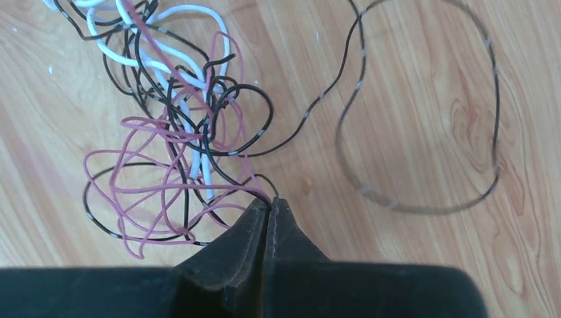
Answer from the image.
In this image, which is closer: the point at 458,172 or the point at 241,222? The point at 241,222
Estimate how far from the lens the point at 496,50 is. 0.194 m
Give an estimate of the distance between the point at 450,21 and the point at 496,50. 0.032 m
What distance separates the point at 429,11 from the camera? 0.188 m
